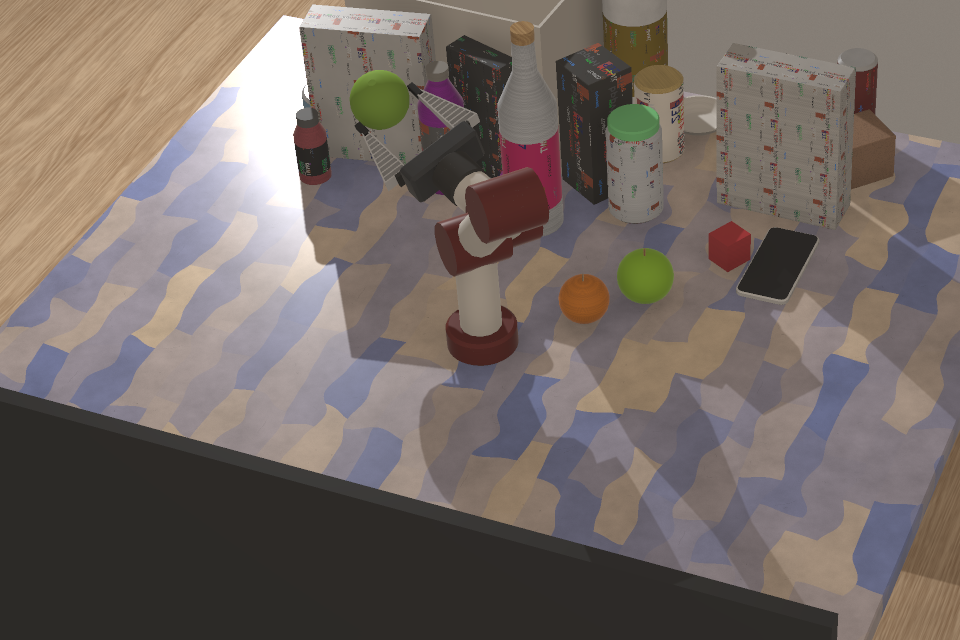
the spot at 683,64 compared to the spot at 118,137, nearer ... The spot at 683,64
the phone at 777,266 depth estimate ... 2.91 m
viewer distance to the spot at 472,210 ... 2.57 m
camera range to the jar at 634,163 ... 2.94 m
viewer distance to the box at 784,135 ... 2.91 m
